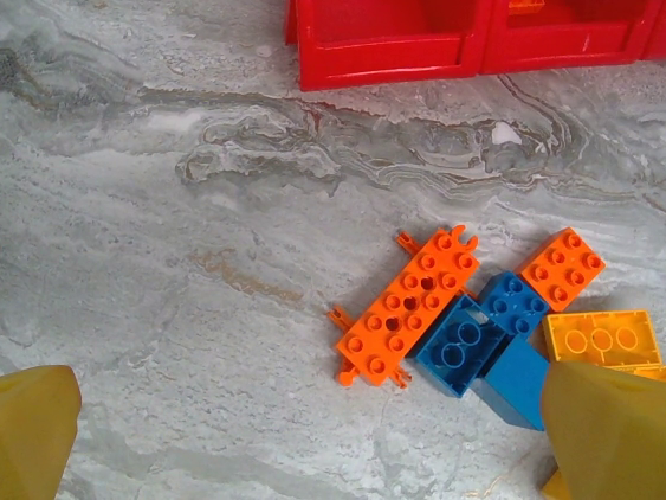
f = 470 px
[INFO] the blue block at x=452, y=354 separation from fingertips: 0.191 m
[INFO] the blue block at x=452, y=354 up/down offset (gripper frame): down 0.110 m
